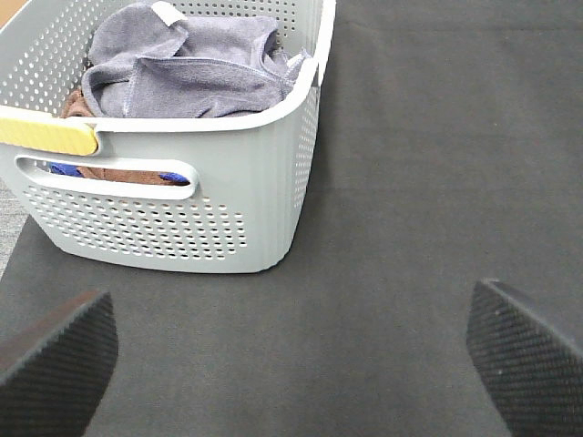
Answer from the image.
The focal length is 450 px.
1. Please tell me the depth of the grey basket @ 181,228 as seen from the camera. Answer in m. Roughly is fine.
0.34
2. How much extra depth does the towel @ 181,68 have over the point at 183,141 in m? Roughly is fine.
0.17
3. Is the point at 251,53 less than 1.1 m away from where the picture was taken? Reply YES or NO.
YES
4. Who's closer to the camera, the point at 524,167 or the point at 38,207?
point at 38,207
